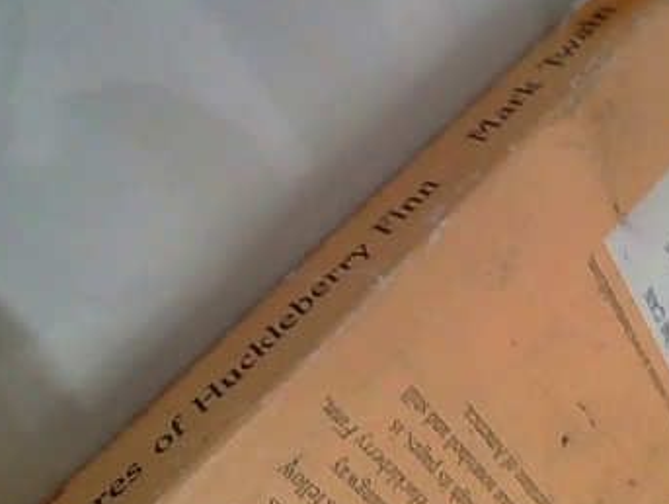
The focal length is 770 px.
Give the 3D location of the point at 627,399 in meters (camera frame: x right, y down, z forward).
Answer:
(0.051, 0.026, 0.129)

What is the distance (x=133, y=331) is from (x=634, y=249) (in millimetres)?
78

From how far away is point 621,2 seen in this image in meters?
0.116

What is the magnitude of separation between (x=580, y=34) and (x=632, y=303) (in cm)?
4.5

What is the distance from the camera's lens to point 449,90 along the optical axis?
12.3 centimetres

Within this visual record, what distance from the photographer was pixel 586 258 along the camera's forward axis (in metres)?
0.117

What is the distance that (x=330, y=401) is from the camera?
10.4cm

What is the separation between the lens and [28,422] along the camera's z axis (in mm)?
106

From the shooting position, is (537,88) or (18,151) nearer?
(18,151)

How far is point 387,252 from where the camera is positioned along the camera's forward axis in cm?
10.8

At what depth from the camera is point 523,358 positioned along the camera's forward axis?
11.7 cm

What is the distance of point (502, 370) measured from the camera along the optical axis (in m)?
0.116

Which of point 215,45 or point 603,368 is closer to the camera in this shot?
point 215,45

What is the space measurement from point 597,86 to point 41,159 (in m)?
0.076

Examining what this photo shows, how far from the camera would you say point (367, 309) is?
0.103 meters

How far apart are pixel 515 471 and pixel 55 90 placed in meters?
0.088

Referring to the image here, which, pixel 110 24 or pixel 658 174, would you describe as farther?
pixel 658 174

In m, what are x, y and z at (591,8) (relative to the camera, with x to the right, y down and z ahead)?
(0.042, -0.040, 0.123)

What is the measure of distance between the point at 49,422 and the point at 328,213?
0.161ft

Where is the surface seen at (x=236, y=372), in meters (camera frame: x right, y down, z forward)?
(-0.013, 0.017, 0.107)
